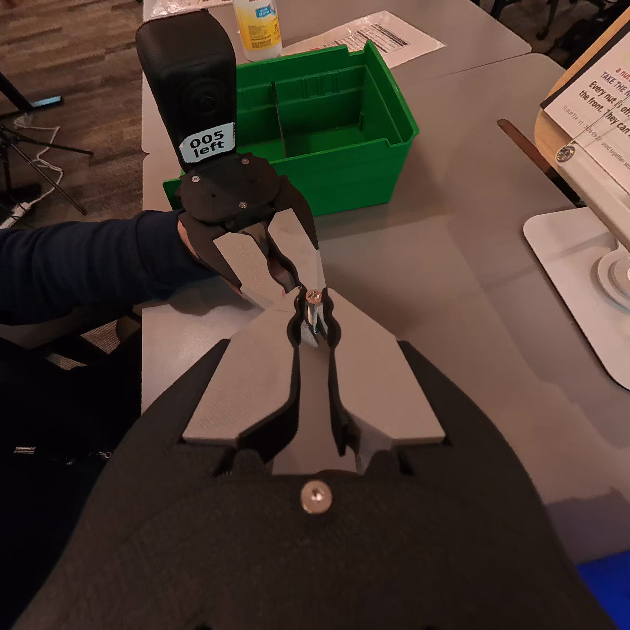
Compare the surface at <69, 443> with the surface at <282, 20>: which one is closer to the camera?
the surface at <69, 443>
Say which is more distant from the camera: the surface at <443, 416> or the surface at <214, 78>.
the surface at <214, 78>
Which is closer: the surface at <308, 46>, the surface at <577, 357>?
the surface at <577, 357>
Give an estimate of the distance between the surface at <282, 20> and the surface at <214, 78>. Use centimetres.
77.5 centimetres
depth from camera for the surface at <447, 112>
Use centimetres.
44.8 centimetres
